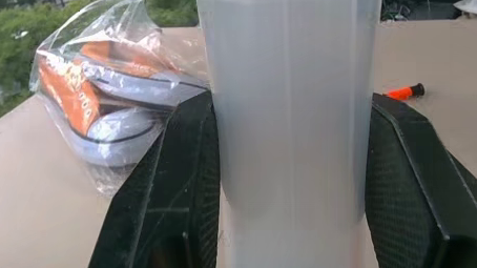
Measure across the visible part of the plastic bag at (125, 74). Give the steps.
Physical size ~ 13.8 cm
Edges: (61, 133), (164, 39)
Size in pixels = sqrt((164 - 61)**2 + (133 - 39)**2) = 139 px
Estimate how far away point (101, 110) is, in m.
0.355
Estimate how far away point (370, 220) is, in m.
0.087
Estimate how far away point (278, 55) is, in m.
0.076
